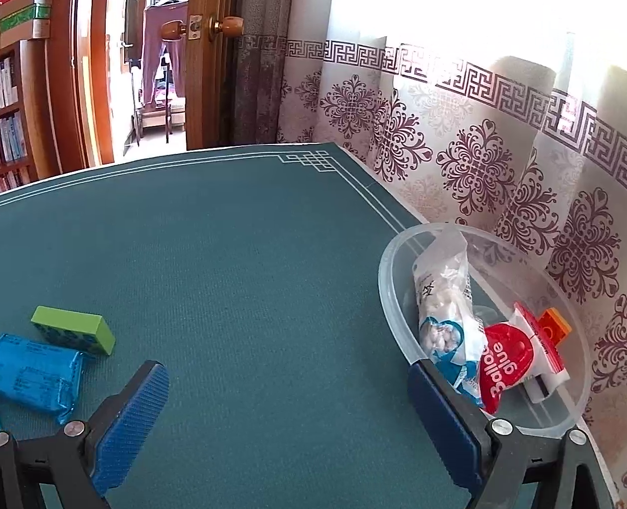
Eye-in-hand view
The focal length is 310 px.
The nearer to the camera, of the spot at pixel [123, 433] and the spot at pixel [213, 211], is the spot at pixel [123, 433].
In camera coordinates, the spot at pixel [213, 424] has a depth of 151mm.
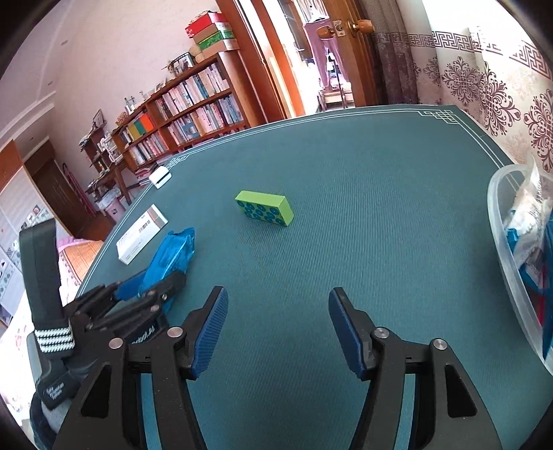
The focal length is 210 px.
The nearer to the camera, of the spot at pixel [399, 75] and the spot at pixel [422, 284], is the spot at pixel [422, 284].
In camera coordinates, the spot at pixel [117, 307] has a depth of 211mm.
